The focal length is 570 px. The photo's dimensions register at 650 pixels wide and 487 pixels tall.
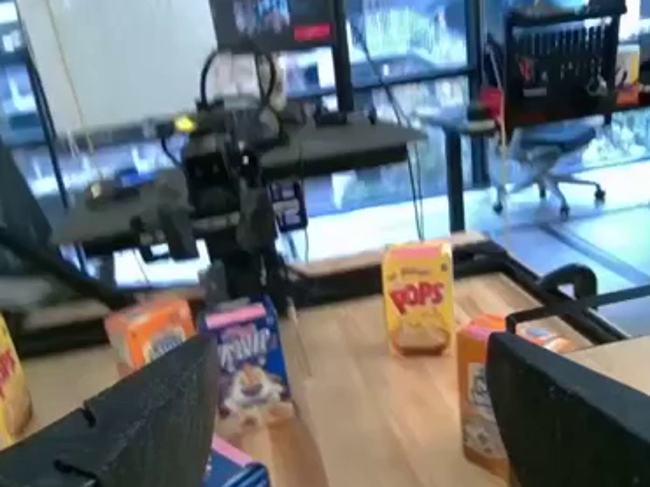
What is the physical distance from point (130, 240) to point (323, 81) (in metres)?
0.68

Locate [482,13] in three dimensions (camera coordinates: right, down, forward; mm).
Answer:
(988, -1447, 3637)

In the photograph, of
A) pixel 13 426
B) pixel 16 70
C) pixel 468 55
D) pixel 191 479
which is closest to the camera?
pixel 191 479

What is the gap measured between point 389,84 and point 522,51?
1564 mm

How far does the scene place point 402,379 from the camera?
2.003 ft

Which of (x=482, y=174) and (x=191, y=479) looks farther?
(x=482, y=174)

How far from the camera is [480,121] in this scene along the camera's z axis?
250.3cm

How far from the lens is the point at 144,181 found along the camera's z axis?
1.44 m

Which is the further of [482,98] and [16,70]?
[16,70]

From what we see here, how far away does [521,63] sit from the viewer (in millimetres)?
2282

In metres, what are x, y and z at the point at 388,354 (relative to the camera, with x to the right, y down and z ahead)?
(0.073, 0.130, 0.661)

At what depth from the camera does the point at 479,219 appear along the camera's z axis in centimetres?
356.8

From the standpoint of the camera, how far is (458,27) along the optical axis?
3681mm

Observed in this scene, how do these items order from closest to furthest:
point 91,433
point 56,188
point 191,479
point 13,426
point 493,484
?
point 91,433 < point 191,479 < point 493,484 < point 13,426 < point 56,188

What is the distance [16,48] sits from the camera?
10.455ft

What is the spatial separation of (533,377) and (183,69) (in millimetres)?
3299

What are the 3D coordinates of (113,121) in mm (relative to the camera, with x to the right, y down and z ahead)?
(-1202, -688, 3191)

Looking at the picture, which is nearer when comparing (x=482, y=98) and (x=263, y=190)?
(x=263, y=190)

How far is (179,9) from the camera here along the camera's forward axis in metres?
3.04

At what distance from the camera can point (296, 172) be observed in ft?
3.77

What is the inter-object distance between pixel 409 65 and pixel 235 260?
3280 mm

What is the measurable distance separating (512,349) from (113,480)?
66 millimetres

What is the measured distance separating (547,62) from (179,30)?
188.6 centimetres
